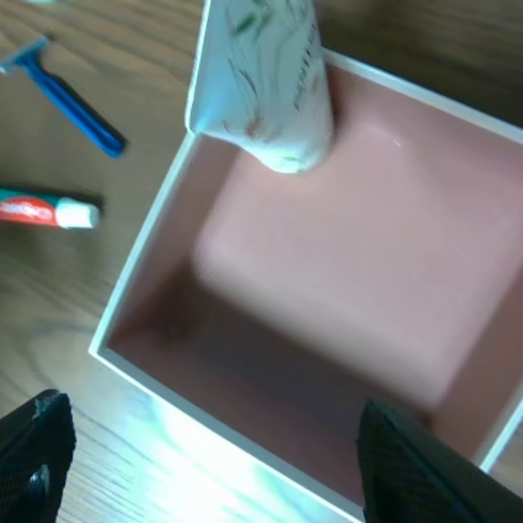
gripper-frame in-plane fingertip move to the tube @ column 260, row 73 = 1.5 centimeters to the right and 6.3 centimeters up.
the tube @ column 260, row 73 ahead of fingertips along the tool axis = 7.7 centimeters.
